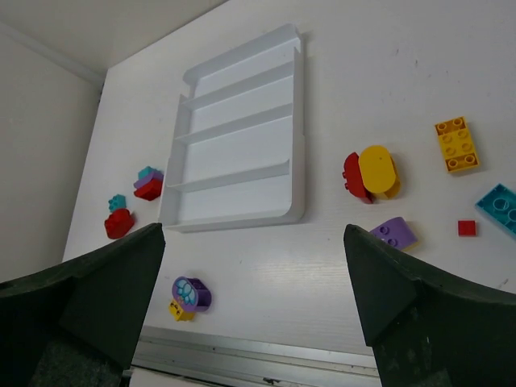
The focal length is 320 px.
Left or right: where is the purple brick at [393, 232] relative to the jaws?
right
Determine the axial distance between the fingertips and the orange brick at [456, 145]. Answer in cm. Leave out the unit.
18.5
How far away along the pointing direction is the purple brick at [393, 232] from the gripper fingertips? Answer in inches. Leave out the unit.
4.2
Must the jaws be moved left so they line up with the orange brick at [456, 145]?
no
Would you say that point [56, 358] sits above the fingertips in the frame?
no
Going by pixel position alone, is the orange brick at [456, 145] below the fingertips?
no
